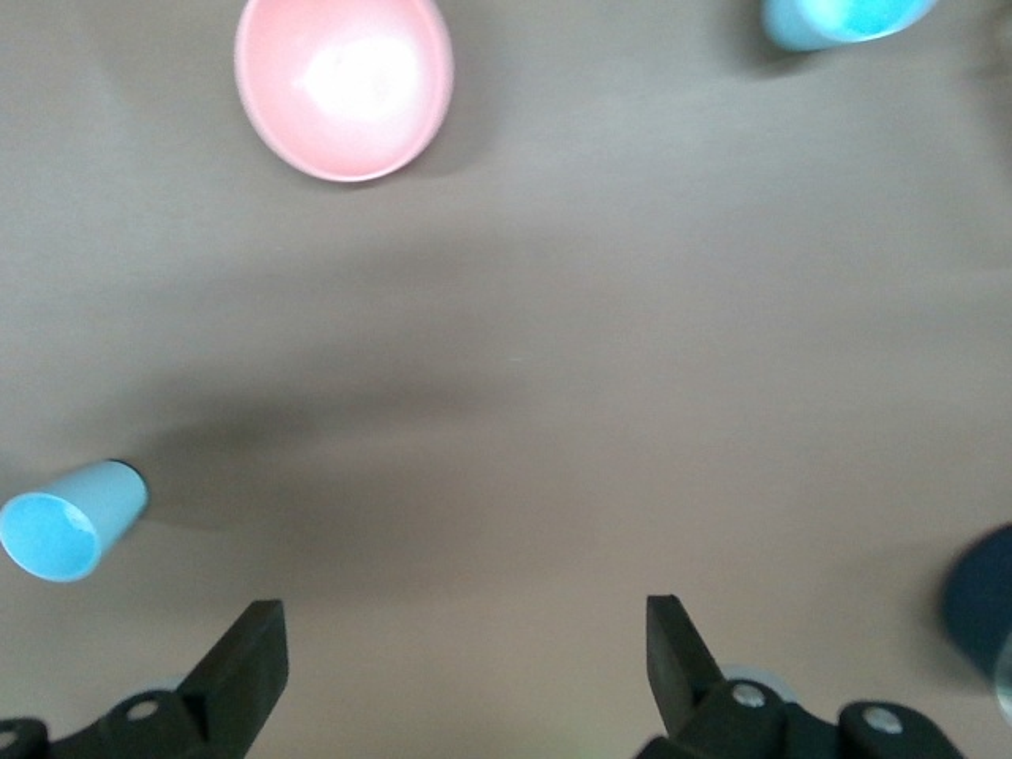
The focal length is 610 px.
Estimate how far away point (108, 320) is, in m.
0.501
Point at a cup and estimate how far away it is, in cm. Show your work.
Position in the image: (799, 24)
Opposite edges: (764, 25), (908, 25)
Size in pixels = 908 - 764 = 144 px
True size ≈ 9.4 cm
Depth = focal length · true size / size in pixels = 610 · 9.4 / 144 = 39.8 cm
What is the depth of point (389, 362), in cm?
50.2
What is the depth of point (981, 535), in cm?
53.0
